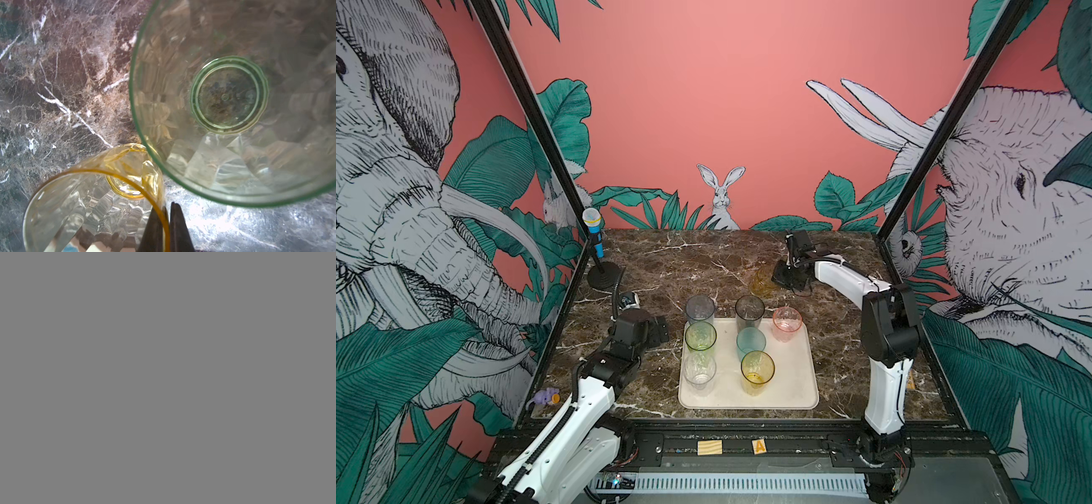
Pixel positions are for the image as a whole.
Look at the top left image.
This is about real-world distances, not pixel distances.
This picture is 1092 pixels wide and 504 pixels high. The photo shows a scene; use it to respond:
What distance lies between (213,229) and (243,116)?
117mm

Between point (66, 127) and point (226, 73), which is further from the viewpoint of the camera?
point (66, 127)

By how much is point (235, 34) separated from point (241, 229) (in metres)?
0.174

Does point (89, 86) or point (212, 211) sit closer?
point (212, 211)

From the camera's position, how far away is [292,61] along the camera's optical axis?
11.5 cm

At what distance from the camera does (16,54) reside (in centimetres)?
23.3

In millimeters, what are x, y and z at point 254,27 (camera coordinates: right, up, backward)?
(70, 75, -120)

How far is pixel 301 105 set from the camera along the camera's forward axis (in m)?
0.116

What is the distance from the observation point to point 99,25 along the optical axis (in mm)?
171

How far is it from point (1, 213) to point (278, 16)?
62.4cm

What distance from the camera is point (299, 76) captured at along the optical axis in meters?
0.114

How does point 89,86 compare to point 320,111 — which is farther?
point 89,86

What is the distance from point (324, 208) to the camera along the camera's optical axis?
0.387 ft

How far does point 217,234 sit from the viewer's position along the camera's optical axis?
15.2cm

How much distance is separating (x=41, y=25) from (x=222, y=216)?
33.6 cm

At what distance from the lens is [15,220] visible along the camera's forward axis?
316 mm

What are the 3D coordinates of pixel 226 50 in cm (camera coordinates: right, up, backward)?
(5.2, 6.2, -12.9)
